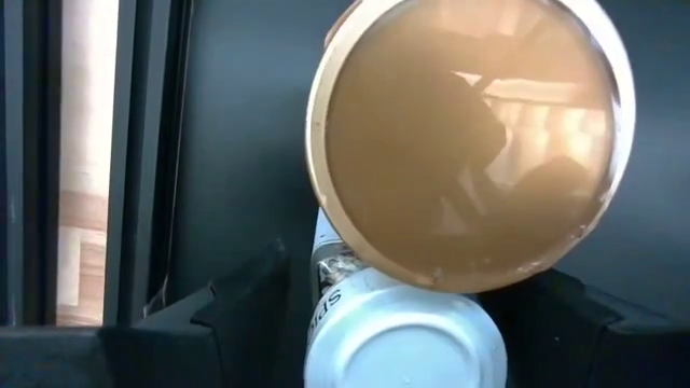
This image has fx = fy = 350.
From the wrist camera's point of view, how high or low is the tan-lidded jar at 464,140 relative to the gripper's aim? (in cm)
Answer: Up: 4.3 centimetres.
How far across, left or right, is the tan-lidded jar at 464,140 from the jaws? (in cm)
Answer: Right: 1.1 centimetres.
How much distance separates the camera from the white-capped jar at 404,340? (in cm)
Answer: ~7.3 centimetres.
